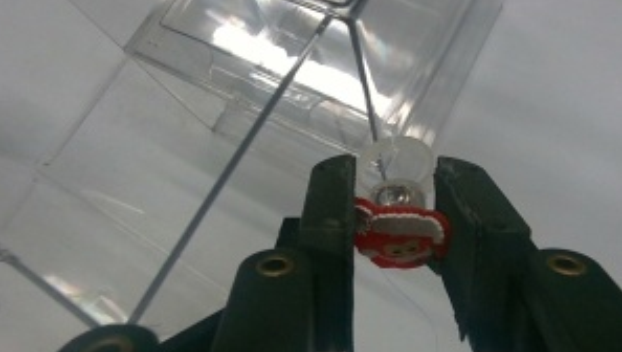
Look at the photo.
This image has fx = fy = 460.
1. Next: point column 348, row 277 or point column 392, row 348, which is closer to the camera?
Point column 348, row 277
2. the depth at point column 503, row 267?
74 mm
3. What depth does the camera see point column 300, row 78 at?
356 mm
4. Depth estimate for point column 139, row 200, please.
364 mm
